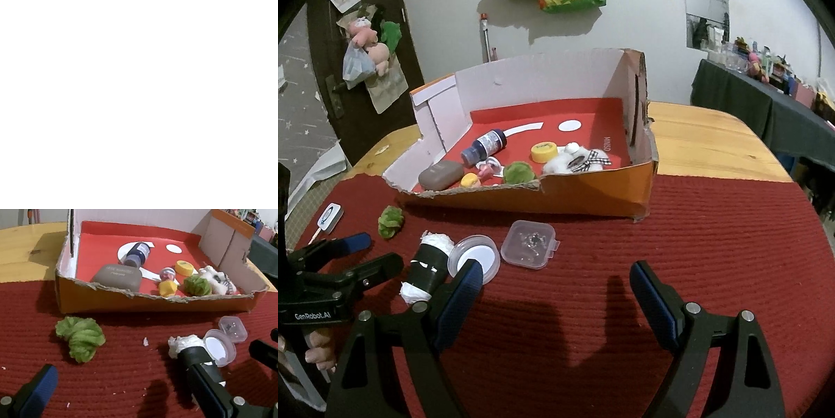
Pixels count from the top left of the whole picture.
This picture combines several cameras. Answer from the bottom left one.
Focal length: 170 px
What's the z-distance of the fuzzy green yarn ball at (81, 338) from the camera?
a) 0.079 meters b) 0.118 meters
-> b)
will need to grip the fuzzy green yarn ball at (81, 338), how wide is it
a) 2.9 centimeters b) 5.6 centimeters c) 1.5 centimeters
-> a)
